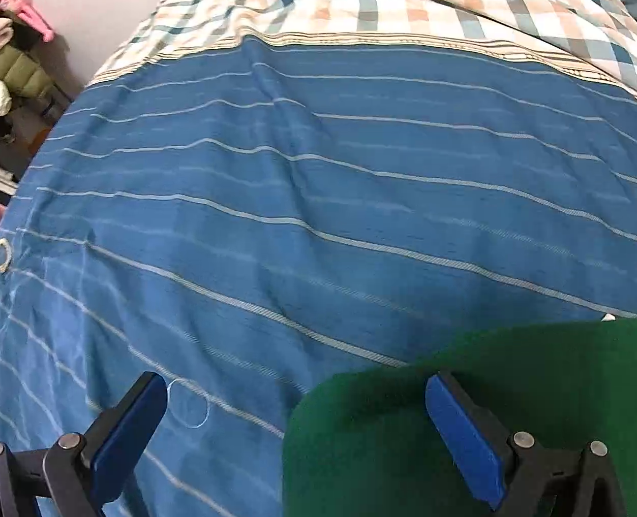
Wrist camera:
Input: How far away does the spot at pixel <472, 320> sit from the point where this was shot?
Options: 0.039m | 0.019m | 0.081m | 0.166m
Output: 0.166m
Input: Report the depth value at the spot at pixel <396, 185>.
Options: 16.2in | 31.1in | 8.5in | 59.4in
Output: 8.5in
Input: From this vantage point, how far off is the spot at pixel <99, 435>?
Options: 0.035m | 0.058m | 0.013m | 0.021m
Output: 0.058m
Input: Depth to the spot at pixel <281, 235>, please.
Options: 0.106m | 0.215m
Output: 0.215m
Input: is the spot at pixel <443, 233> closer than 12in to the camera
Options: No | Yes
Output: Yes
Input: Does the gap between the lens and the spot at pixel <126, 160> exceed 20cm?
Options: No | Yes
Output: Yes
